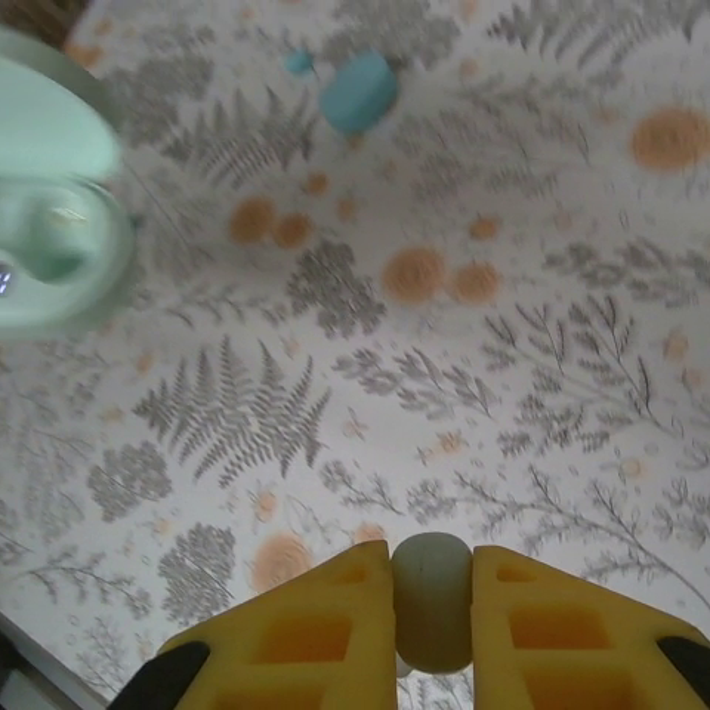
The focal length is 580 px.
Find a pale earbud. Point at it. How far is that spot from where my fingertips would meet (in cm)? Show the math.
Where the fingertips would meet: pixel (431, 574), depth: about 9.3 cm
Pale earbud: pixel (434, 577), depth: about 8.4 cm
Forward = object depth - fingertip depth = 8.4 - 9.3 = -0.9 cm
Right of the fingertips: about 0.0 cm
Down from the fingertips: about -0.3 cm
Straight-line distance = sqrt(forward^2 + right^2 + down^2) = sqrt((-0.9)^2 + 0.0^2 + (-0.3)^2) = 0.9 cm
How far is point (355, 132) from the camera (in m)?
0.422
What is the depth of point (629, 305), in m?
0.316
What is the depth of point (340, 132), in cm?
42.2
